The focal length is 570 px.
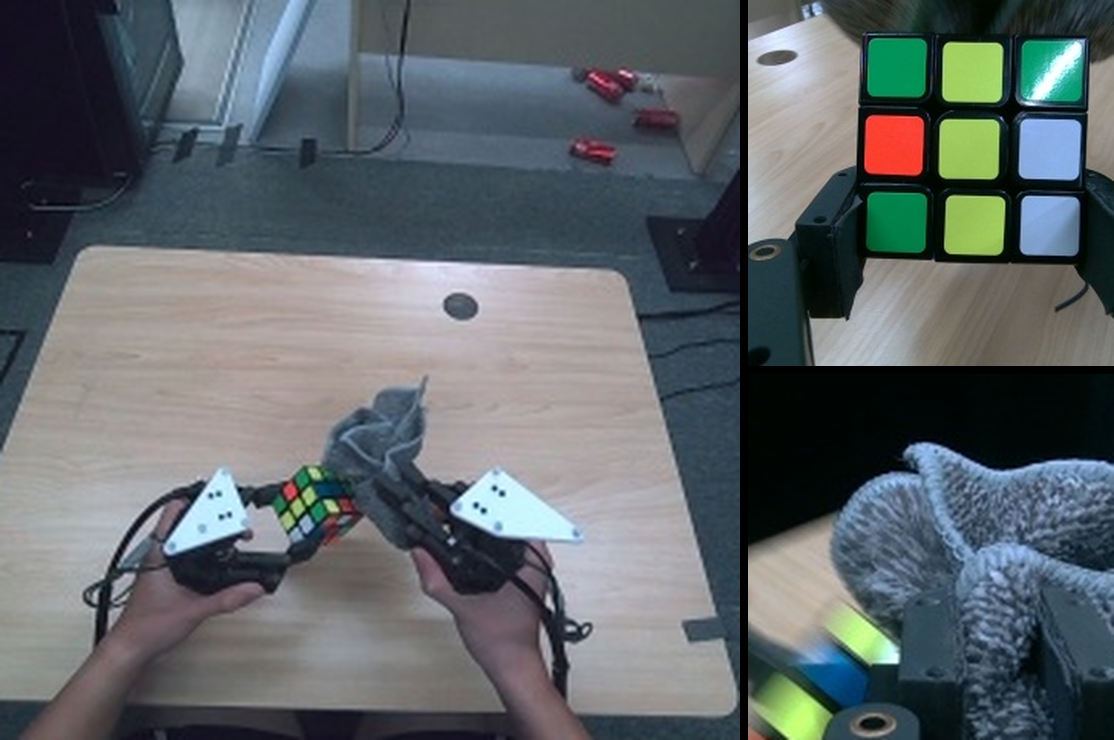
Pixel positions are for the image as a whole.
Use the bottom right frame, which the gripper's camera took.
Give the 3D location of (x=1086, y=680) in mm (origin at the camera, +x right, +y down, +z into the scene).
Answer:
(20, 16, 71)

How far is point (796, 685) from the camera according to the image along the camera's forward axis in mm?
191

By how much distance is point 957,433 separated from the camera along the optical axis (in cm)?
148.3

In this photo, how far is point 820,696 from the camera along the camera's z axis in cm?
18.9

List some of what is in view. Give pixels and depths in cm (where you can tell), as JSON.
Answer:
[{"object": "bunched grey cloth", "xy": [1049, 562]}, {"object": "cube", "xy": [791, 712], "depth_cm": 18.5}]

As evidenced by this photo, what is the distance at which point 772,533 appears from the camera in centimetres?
117.2

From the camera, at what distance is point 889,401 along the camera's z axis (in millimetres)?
1309

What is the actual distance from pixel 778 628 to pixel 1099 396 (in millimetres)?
1132

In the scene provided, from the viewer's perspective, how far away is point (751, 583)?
0.500 meters

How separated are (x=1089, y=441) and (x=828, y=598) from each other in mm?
1083

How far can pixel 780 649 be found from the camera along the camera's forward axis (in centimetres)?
20.4

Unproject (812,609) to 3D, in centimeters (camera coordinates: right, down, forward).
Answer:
(-9.3, 4.2, 45.3)

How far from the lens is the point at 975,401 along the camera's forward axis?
1.475 meters
